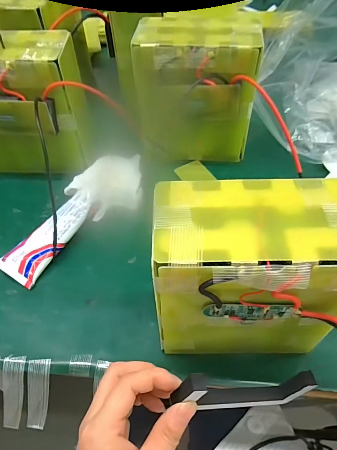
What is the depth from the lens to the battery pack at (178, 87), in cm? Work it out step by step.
Edge pixels: (199, 15), (199, 161)
Real size across the view: about 18.3 cm
Size in the image = 161 - 15 = 146 px
Focal length: about 320 px
Distance from the camera = focal length * real size / size in the image = 320 * 18.3 / 146 = 40.1 cm
